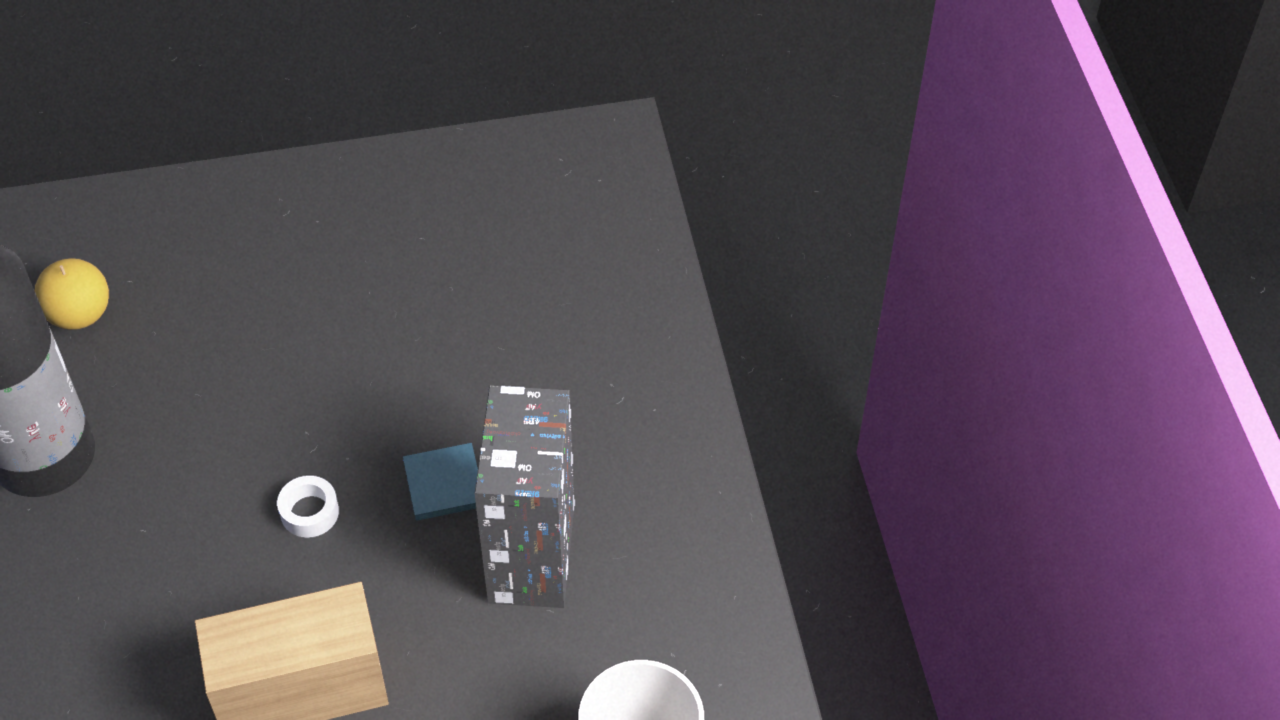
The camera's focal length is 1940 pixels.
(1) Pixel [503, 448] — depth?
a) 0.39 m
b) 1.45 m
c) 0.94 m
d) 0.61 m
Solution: b) 1.45 m
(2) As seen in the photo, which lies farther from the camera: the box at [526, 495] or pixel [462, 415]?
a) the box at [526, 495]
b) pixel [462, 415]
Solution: b) pixel [462, 415]
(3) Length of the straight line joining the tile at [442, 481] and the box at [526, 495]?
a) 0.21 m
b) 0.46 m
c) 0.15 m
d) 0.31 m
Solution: a) 0.21 m
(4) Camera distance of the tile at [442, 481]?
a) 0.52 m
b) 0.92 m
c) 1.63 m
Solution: c) 1.63 m
